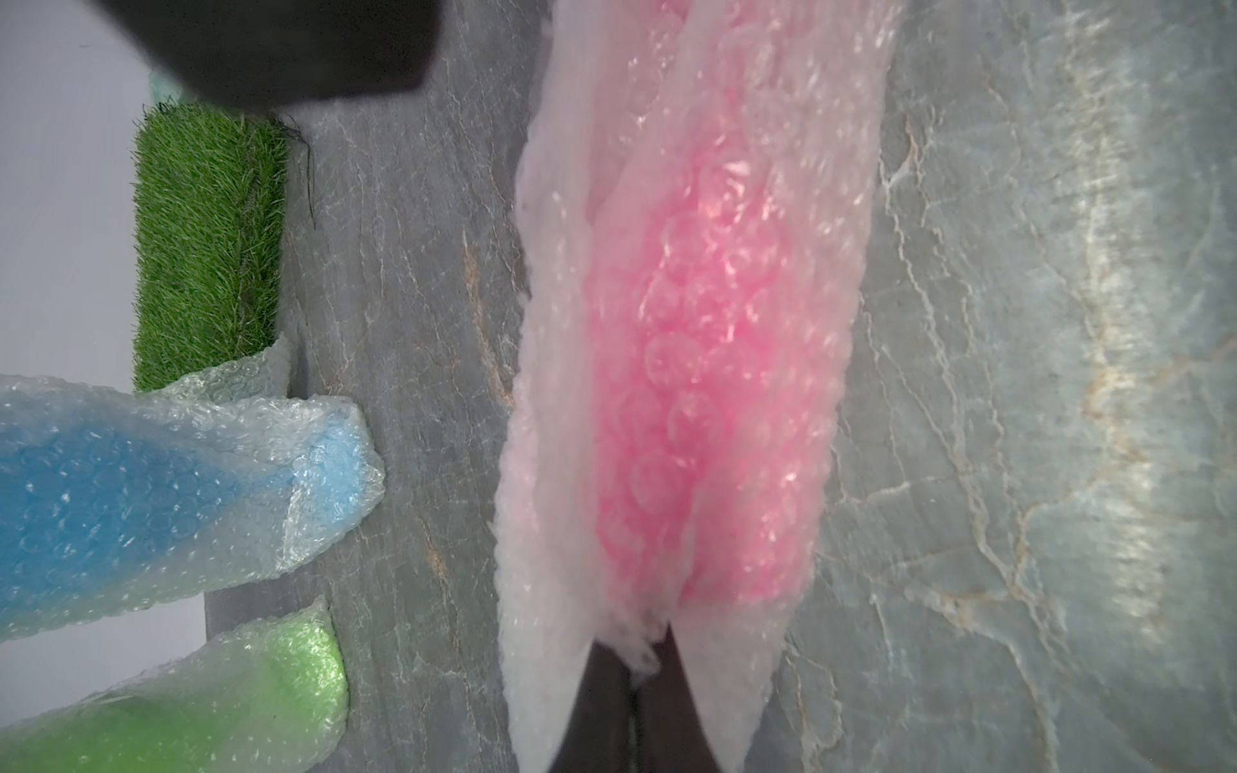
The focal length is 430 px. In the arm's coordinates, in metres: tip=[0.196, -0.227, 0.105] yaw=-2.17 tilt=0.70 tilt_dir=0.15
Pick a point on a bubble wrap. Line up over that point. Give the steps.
Bubble wrap: pixel (165, 497)
Where the gripper would land: (739, 519)
Error right in the image ≈ -0.251 m
Error up in the image ≈ 0.001 m
Image right, in the arm's axes = (cos(yaw), sin(yaw)) = (cos(-2.17), sin(-2.17)) = (-0.564, -0.826)
Image up, in the arm's axes = (-sin(yaw), cos(yaw)) = (0.826, -0.564)
Move = error right · image right + error up · image up = -0.251 · (-0.564, -0.826) + 0.001 · (0.826, -0.564) = (0.142, 0.207) m
Goal = tip + move = (0.196, -0.227) + (0.142, 0.207) = (0.338, -0.020) m
Length of the move = √(0.142² + 0.207²) = 0.251 m
Lined up to begin with (within 0.02 m)? 0.251 ≥ 0.02, so no
